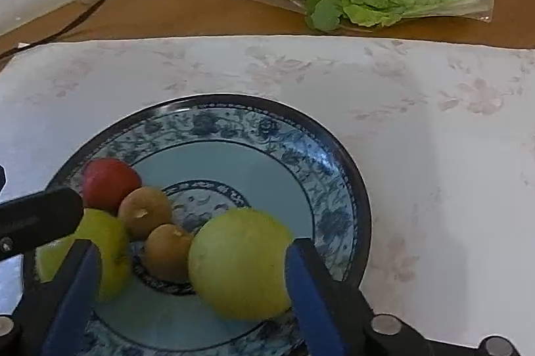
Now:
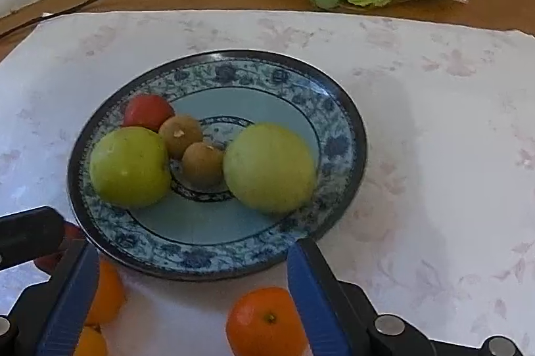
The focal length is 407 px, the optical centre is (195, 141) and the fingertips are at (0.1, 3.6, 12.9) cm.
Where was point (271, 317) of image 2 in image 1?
out of view
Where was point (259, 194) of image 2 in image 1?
[230, 300]
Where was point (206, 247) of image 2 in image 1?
[172, 354]
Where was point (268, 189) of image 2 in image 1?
[240, 295]
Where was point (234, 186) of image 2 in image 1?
[202, 289]
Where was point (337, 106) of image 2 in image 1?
[336, 168]
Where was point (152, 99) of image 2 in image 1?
[113, 166]
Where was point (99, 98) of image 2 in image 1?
[66, 152]
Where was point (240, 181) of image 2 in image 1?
[208, 284]
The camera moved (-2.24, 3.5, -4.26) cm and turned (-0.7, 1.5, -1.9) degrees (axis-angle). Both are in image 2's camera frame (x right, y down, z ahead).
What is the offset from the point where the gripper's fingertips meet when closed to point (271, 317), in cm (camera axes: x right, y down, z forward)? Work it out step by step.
Match in image 1: out of view, so can't triangulate
Depth ≈ 14.6 cm
Right of the camera ≈ 3.0 cm
Down from the camera ≈ 6.9 cm
From the fingertips = (right, down, depth) - fingertips = (3.0, 6.9, 14.6) - (0.1, 3.6, 12.9) = (2.9, 3.3, 1.7) cm
Between the fingers? no
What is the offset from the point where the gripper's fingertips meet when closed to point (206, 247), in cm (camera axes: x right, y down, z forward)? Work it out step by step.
Match in image 1: (172, 354)
Lens distortion: too large to triangulate
Depth ≈ 19.9 cm
Right of the camera ≈ 0.6 cm
Down from the camera ≈ 5.4 cm
From the fingertips = (right, down, depth) - fingertips = (0.6, 5.4, 19.9) - (0.1, 3.6, 12.9) = (0.5, 1.8, 7.0) cm
Between the fingers? no
